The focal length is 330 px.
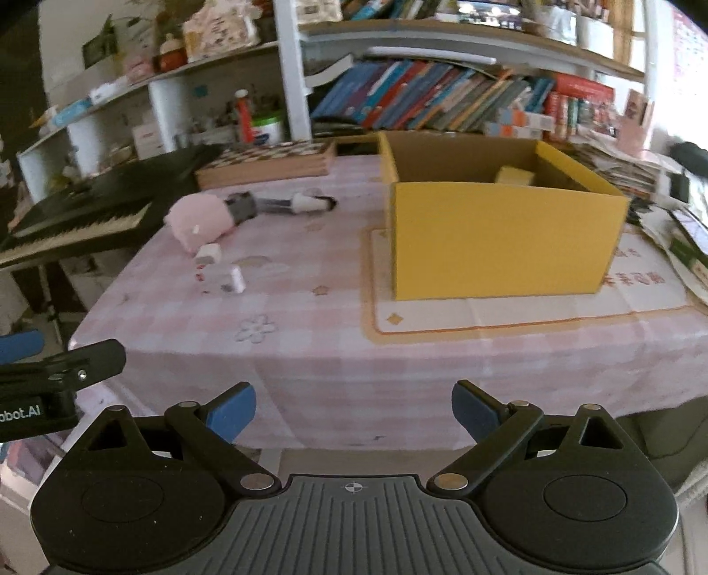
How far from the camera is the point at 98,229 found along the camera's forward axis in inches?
21.01

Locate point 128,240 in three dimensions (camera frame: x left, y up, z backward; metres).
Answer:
(0.438, 0.125, -0.519)

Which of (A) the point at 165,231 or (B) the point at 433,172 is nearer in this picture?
(B) the point at 433,172

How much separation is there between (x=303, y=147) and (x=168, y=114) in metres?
0.49

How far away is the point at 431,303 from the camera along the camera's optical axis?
11.96 inches

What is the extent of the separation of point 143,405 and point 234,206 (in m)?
0.31

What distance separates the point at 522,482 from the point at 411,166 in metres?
0.43

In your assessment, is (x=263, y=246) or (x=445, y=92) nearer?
(x=263, y=246)

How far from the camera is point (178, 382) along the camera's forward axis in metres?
0.31

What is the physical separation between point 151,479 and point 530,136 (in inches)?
35.34

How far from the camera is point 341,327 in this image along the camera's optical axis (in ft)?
0.95

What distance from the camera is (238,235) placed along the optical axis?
440 millimetres

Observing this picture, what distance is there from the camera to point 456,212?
244 millimetres

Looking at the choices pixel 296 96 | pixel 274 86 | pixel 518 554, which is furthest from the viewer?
pixel 274 86

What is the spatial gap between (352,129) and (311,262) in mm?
506

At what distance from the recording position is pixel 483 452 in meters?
0.07

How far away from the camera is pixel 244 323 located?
0.30 m

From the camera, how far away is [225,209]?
16.34 inches

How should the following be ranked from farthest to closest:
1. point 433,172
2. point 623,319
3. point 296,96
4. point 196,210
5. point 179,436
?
point 296,96
point 433,172
point 196,210
point 623,319
point 179,436

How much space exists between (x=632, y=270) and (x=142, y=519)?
499 mm

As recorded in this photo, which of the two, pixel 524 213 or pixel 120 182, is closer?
pixel 524 213

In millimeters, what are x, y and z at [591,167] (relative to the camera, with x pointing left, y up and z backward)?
(-533, 314, -560)

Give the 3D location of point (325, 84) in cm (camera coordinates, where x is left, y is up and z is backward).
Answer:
(7.4, 54.1, -67.5)
